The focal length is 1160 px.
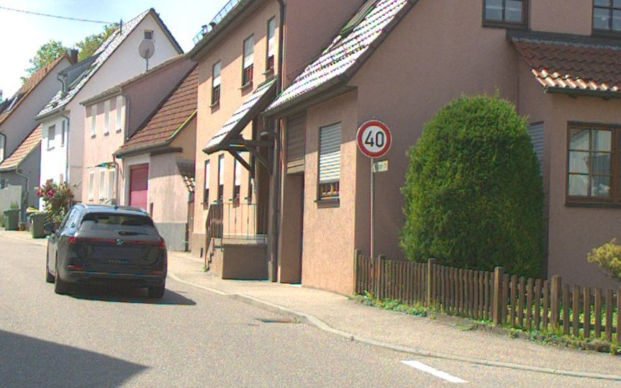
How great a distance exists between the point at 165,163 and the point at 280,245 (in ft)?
57.4

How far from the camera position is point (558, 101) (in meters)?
19.3

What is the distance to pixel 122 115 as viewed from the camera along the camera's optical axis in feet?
152

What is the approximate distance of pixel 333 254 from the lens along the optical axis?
68.2ft

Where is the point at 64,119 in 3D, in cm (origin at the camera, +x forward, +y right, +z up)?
(5657, -1203, 347)

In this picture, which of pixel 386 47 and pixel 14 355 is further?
pixel 386 47

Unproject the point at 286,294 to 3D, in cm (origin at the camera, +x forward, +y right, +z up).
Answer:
(2075, -43, -170)

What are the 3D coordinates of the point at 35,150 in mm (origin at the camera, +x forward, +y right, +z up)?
(66876, -15888, 2360)

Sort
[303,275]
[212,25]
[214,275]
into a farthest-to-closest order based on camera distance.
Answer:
[212,25] → [214,275] → [303,275]

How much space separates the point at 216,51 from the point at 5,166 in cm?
4190

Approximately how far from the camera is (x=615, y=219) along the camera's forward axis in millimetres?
19501

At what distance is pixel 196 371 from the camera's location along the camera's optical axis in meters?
10.9

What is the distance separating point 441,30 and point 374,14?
2407 millimetres

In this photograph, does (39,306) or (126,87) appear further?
(126,87)

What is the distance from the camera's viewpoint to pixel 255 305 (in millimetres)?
19054

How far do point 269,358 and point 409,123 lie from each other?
838 centimetres

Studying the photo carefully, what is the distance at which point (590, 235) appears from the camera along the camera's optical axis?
1936cm

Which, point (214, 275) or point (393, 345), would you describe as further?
point (214, 275)

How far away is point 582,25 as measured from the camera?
2082cm

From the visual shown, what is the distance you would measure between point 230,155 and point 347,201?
36.9 ft

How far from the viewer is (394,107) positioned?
1973cm

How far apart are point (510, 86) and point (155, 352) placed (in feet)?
33.6

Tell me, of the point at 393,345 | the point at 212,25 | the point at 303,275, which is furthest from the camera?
the point at 212,25
